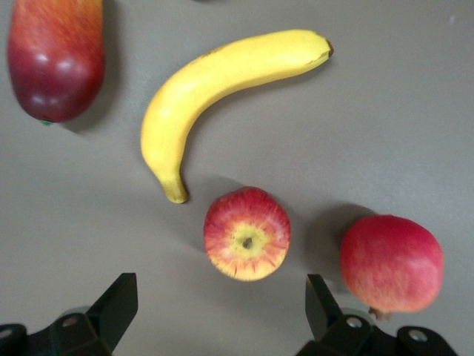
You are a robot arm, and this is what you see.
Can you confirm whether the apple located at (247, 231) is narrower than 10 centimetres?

yep

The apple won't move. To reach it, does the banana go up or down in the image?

down

